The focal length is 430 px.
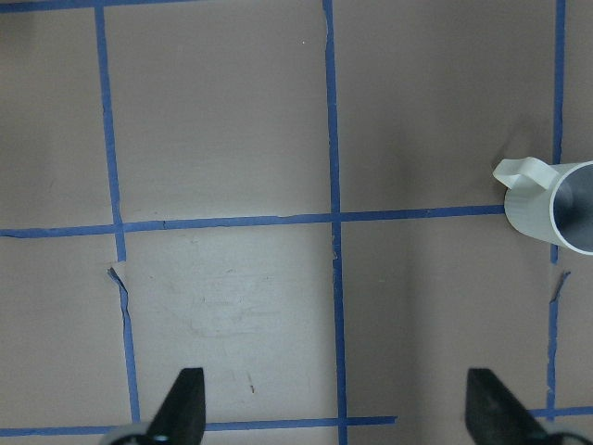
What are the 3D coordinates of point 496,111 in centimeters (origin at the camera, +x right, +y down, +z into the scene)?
(21.0, -12.0, 45.7)

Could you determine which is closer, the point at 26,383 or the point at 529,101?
the point at 529,101

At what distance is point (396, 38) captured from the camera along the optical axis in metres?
0.450

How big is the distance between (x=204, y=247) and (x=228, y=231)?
3.2 cm

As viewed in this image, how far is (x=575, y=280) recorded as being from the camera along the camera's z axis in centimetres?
47.7

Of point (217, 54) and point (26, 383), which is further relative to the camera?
point (26, 383)

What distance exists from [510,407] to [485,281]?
1.279 ft

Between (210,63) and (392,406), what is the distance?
1.417ft

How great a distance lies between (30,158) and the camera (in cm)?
46.7

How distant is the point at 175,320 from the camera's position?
486 millimetres

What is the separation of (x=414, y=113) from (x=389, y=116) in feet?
0.088

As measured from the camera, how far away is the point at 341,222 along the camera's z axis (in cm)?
47.2

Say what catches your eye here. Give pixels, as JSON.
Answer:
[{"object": "cup", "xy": [555, 209]}]

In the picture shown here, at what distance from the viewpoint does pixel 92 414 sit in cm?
50.1

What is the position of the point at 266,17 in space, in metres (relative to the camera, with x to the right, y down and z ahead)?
(-0.034, -0.216, 0.449)

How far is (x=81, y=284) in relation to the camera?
0.483 metres

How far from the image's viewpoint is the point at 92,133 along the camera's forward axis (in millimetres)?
464
